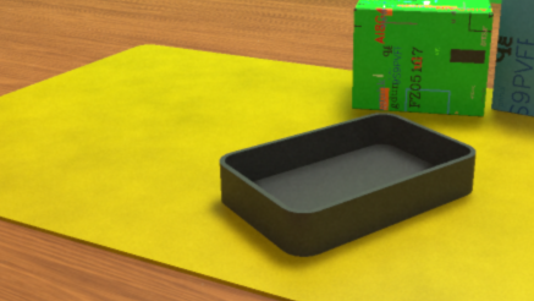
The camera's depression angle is 24°.
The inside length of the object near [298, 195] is 0.10 metres.
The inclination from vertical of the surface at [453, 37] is 0°.
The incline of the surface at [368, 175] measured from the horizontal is 0°.
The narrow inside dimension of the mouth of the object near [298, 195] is 0.06 metres.
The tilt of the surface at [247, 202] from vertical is 0°.
